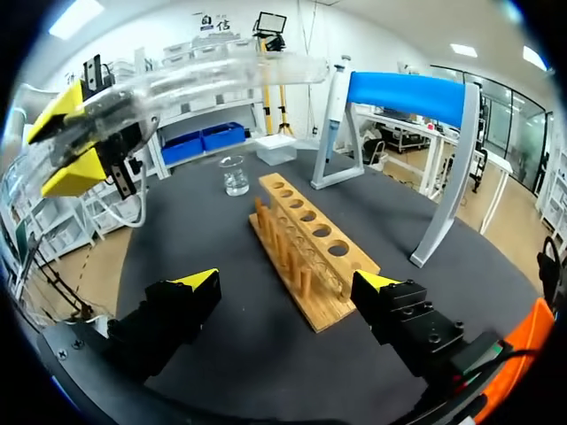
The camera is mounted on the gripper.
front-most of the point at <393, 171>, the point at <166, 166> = The point at <166, 166>.
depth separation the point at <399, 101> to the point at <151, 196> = 29 cm.
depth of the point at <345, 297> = 18 cm.
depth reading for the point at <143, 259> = 28 cm.
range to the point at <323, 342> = 17 cm.
